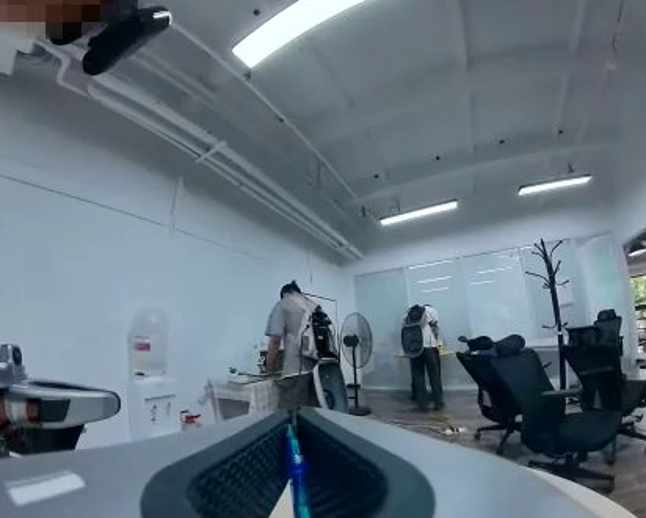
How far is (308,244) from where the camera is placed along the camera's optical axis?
13.543 ft

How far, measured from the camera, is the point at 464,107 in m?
2.771

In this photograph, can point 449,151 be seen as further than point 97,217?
Yes

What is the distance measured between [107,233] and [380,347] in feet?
15.097

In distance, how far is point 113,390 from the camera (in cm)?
116.2

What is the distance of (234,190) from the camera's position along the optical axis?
2.831m

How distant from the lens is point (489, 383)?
5.361ft

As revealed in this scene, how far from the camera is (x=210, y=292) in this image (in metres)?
2.181

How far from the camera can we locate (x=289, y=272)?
11.310ft

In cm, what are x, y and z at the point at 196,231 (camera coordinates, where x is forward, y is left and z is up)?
(221.6, 126.6, 30.6)

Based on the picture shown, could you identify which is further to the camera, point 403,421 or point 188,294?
point 403,421

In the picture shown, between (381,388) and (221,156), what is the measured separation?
462.0cm

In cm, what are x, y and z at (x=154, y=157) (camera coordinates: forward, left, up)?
(193.7, 160.1, 104.2)

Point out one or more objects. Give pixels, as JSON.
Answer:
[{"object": "blue stick", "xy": [298, 501]}]

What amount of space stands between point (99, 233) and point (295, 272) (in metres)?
2.583

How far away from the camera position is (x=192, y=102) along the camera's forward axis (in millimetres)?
2201

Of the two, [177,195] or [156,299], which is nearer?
[156,299]

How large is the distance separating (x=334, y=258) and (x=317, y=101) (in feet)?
9.746
